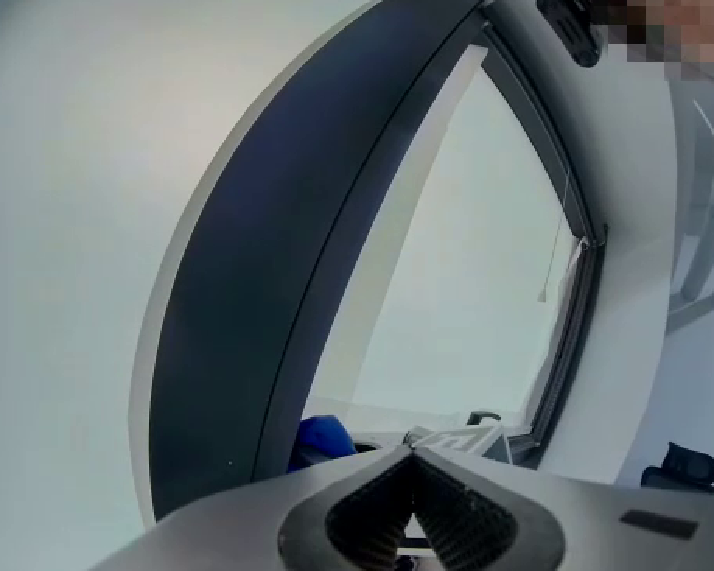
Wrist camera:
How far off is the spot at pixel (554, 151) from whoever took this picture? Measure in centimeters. About 41.1 centimeters from the camera.
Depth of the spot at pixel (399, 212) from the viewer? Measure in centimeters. Looks like 31.4 centimeters.
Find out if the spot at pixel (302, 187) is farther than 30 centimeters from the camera No
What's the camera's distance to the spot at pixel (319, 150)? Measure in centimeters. 15.8 centimeters from the camera.
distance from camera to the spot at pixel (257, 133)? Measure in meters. It's about 0.138 meters away.
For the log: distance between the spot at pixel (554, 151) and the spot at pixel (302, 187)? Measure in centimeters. Roughly 60.9 centimeters in a straight line.
